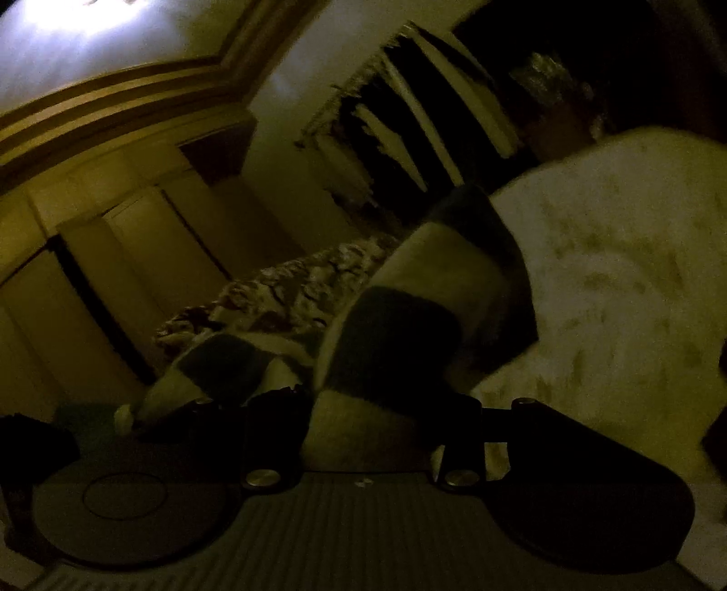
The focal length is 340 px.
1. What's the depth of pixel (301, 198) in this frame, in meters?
2.774 m
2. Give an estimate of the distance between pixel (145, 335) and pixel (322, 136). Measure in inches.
67.0 in
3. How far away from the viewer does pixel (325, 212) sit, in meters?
2.702 m
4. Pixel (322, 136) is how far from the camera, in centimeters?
213.5 cm
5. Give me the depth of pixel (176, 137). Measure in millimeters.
2106 mm
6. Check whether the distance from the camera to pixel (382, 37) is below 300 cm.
yep
